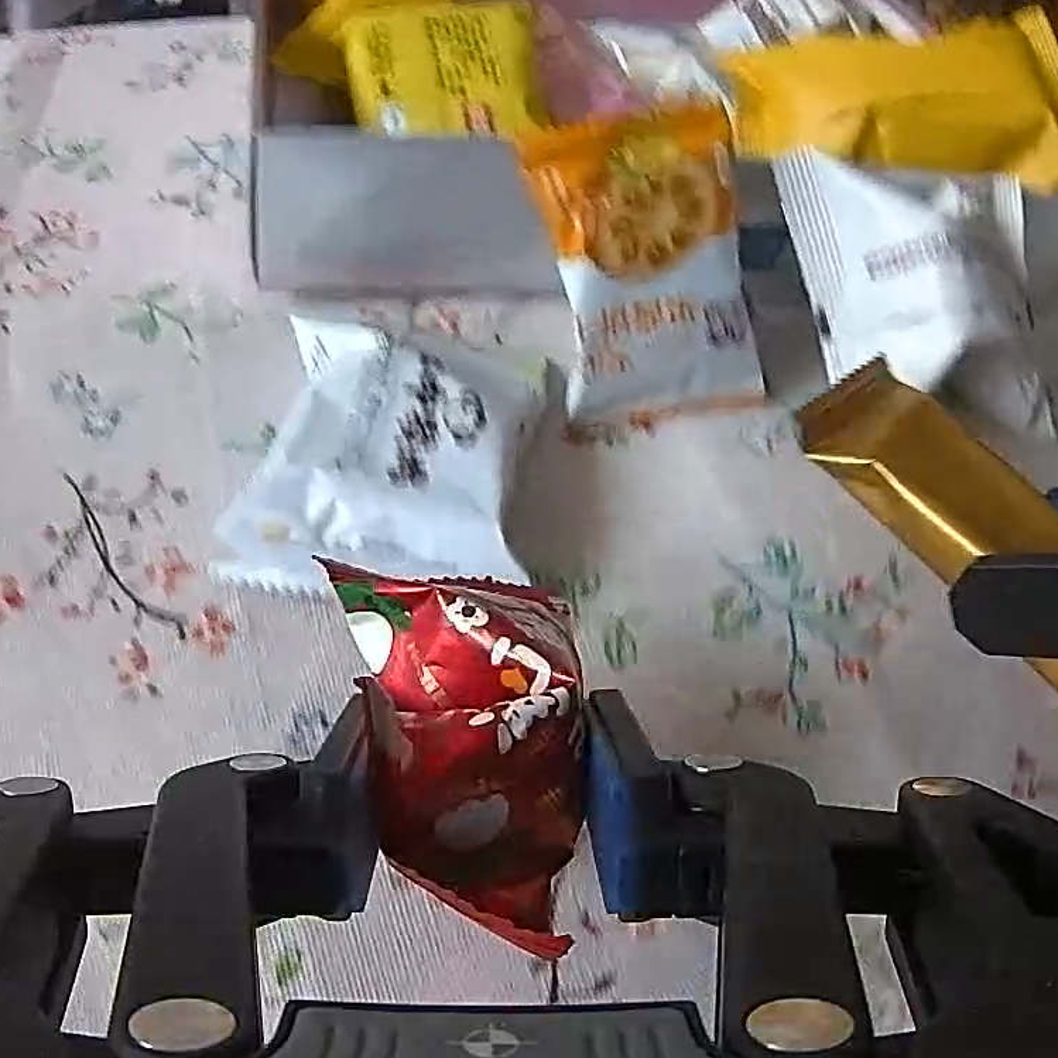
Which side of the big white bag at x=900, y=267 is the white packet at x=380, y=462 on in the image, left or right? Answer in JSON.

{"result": "left"}

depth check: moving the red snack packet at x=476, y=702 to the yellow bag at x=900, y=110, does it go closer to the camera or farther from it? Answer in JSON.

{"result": "farther"}

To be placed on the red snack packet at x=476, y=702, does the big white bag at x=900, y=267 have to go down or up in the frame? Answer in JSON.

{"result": "down"}

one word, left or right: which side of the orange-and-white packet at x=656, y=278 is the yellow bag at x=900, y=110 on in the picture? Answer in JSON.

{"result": "right"}

